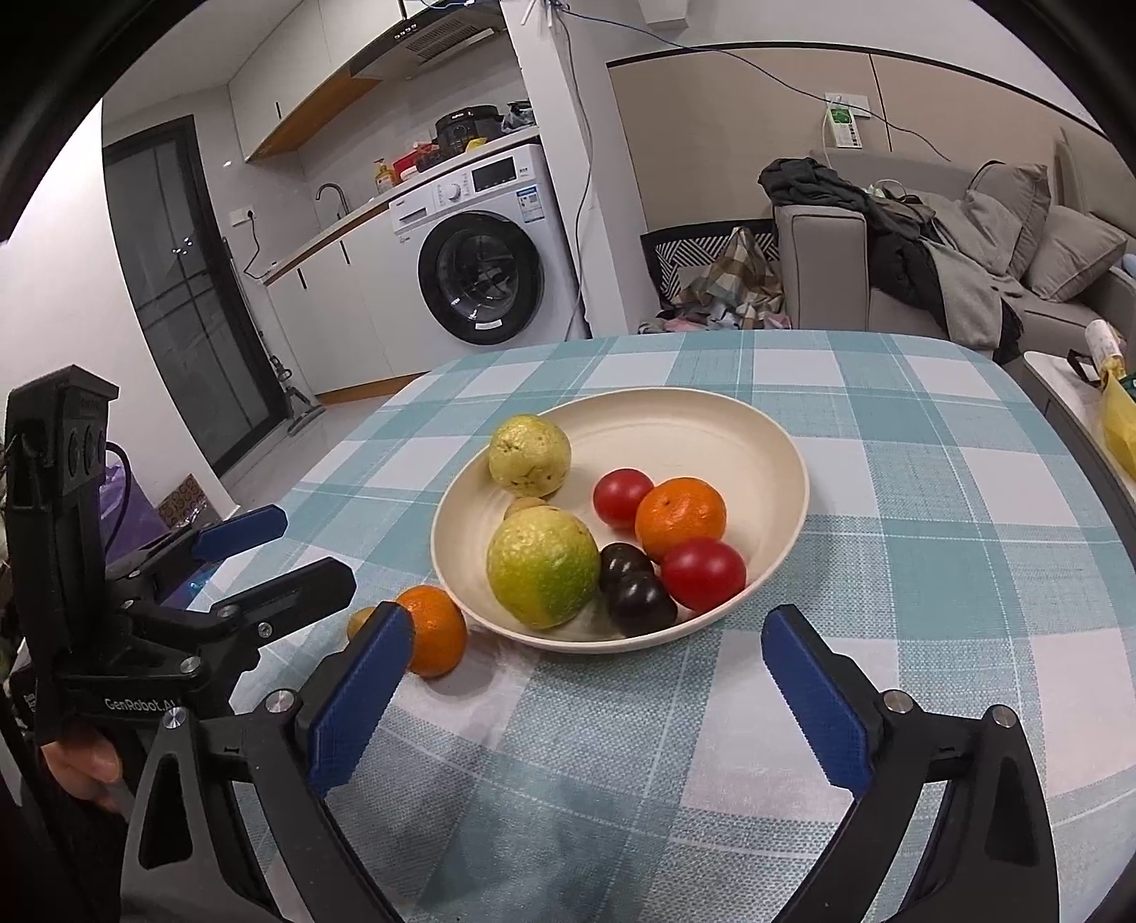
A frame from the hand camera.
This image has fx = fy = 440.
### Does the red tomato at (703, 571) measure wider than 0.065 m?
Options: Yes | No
No

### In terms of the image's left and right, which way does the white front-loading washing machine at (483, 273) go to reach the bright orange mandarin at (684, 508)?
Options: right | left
right

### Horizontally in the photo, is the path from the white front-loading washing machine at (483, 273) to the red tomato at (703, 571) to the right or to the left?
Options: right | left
right

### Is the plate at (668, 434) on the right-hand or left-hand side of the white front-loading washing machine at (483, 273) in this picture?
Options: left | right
right

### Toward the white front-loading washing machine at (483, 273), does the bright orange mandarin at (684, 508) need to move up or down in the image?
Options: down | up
up

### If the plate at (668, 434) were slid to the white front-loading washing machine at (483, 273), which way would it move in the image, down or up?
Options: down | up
up

